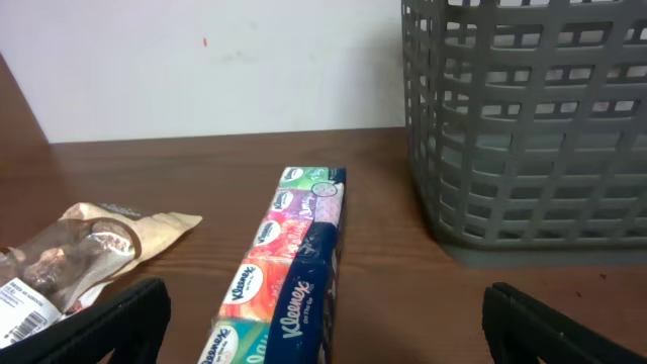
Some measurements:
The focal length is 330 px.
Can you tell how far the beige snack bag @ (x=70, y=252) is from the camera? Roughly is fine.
312 millimetres
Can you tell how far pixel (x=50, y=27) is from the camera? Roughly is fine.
537 millimetres
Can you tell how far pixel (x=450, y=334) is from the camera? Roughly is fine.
261 millimetres
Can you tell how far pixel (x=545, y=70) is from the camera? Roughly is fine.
192 millimetres
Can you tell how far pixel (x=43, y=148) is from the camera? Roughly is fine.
629 millimetres
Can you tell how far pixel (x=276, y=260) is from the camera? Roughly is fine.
261 millimetres
